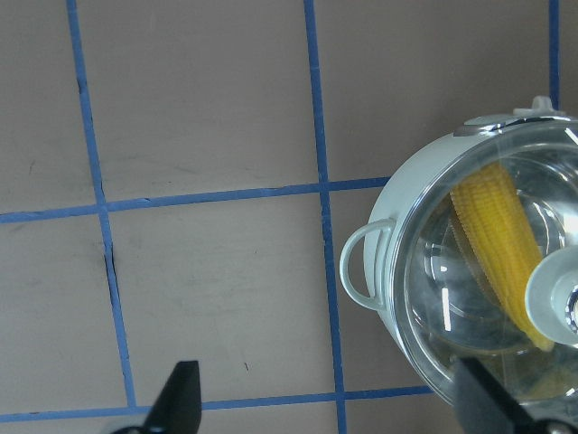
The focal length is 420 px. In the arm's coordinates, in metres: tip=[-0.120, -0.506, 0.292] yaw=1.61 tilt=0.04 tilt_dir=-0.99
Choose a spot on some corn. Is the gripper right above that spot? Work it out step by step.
Corn: at (492, 217)
Where the gripper would land: (312, 237)
Gap right in the picture ~ 0.149 m
Gap up in the picture ~ 0.032 m
Picture right, in the arm's axes = (cos(yaw), sin(yaw)) = (cos(1.61), sin(1.61)) = (-0.039, 0.999)
Picture up, in the arm's axes = (-sin(yaw), cos(yaw)) = (-0.999, -0.039)
Move = gap right * picture right + gap up * picture up = 0.149 * (-0.039, 0.999) + 0.032 * (-0.999, -0.039) = (-0.038, 0.148) m
Target = tip + move = (-0.120, -0.506) + (-0.038, 0.148) = (-0.158, -0.358) m
Length of the move = sqrt((-0.038)**2 + 0.148**2) = 0.153 m
Lined up (within 0.02 m)? 0.153 >= 0.02, so no
